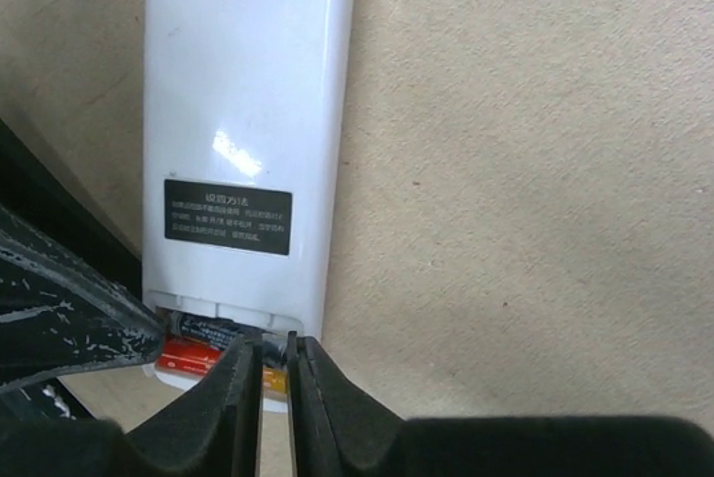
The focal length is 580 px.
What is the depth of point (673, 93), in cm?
13.2
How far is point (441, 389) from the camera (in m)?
0.165
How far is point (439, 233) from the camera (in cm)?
15.6
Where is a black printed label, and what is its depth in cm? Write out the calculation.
Location: (219, 215)
Endpoints: (223, 246), (230, 186)
Size in pixels = √((230 − 223)² + (246 − 186)²) = 60 px
Actual size ≈ 1.6 cm
Depth = focal length × actual size / size in pixels = 580 × 1.6 / 60 = 15.5 cm
